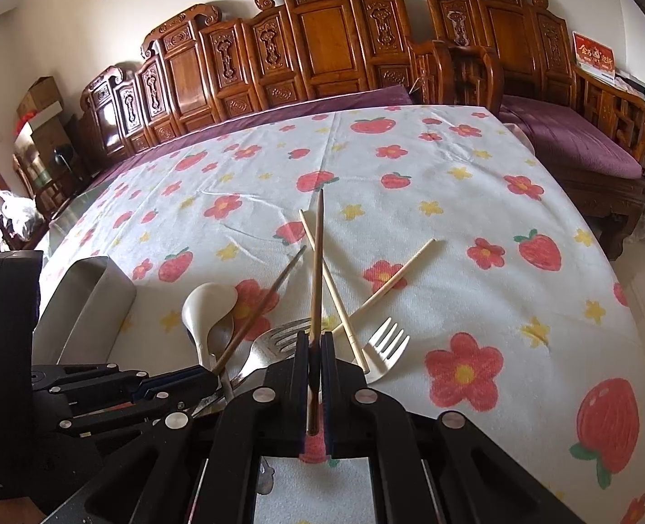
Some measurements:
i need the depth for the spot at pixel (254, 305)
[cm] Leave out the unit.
22.9
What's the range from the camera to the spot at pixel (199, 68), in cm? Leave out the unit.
102.1
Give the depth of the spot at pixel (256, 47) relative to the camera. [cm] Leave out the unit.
94.5
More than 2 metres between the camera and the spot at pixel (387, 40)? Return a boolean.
False
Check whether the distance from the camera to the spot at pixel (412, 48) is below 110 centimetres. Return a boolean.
True
